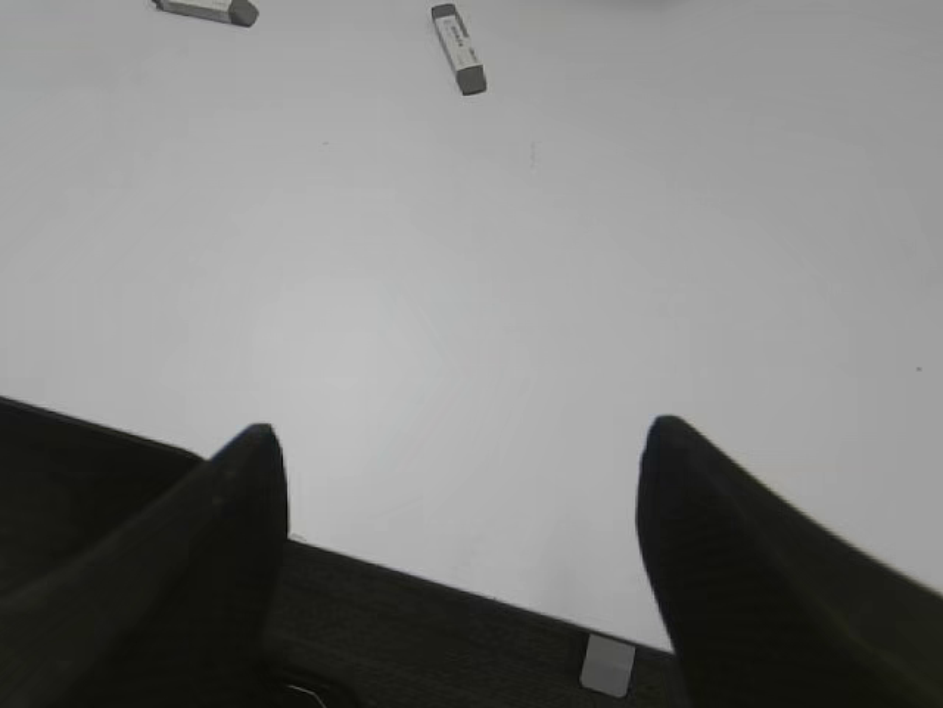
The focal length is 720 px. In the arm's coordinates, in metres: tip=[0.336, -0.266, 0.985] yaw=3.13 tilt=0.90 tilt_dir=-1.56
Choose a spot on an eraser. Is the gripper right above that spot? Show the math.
Eraser: pixel (453, 36)
Where the gripper would land: (473, 667)
Offset right in the image ≈ -0.006 m
Offset up in the image ≈ 0.318 m
Image right, in the arm's axes = (cos(yaw), sin(yaw)) = (cos(3.13), sin(3.13)) = (-1.000, 0.012)
Image up, in the arm's axes = (-sin(yaw), cos(yaw)) = (-0.012, -1.000)
Move = offset right × image right + offset up × image up = -0.006 × (-1.000, 0.012) + 0.318 × (-0.012, -1.000) = (0.002, -0.318) m
Target = tip + move = (0.336, -0.266) + (0.002, -0.318) = (0.338, -0.584) m
Distance to move = √(0.002² + (-0.318)²) = 0.318 m
Lined up (within 0.02 m)? 0.318 ≥ 0.02, so no
